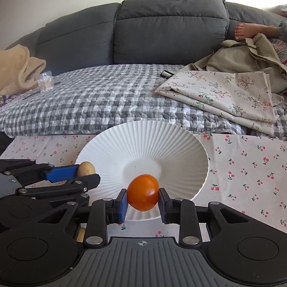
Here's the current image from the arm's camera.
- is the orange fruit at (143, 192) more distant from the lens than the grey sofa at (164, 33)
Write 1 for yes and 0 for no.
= 0
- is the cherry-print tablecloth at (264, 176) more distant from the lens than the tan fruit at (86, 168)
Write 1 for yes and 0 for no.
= 1
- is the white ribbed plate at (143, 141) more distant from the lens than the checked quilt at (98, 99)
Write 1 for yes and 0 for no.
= 0
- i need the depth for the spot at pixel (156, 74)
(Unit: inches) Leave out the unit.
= 23.6
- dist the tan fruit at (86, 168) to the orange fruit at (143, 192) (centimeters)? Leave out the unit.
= 10.2
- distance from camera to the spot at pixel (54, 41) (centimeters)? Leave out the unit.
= 81.0
